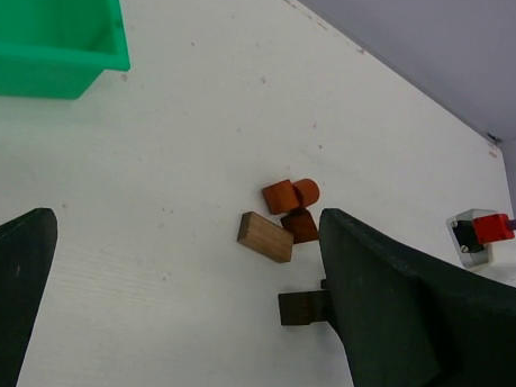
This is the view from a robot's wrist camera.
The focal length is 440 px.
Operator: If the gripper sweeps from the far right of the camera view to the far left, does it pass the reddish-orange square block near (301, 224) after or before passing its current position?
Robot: before
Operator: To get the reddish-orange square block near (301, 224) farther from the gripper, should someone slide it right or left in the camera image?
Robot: right
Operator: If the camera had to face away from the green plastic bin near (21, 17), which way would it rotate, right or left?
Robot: right
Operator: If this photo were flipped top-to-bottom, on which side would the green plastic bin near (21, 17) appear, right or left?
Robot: left
